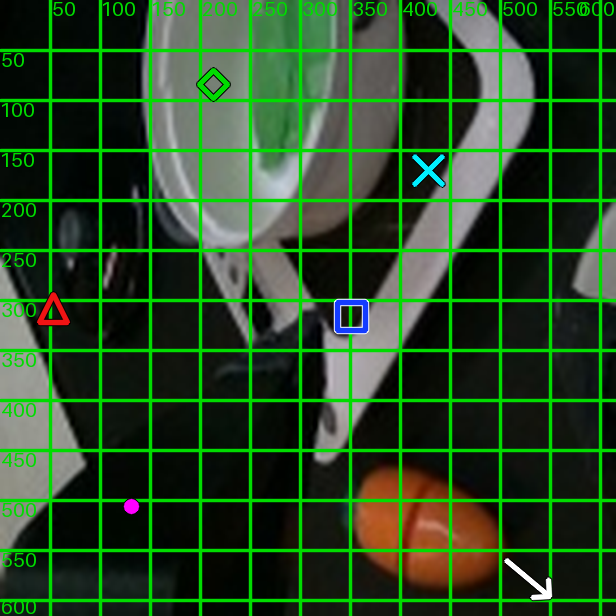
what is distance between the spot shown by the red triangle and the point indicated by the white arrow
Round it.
0.43m
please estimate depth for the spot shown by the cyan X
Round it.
0.27m
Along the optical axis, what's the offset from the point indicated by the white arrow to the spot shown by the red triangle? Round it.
0.30m
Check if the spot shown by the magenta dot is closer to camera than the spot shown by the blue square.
yes
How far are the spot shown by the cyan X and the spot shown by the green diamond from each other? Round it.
0.11m
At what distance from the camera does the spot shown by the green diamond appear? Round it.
0.32m
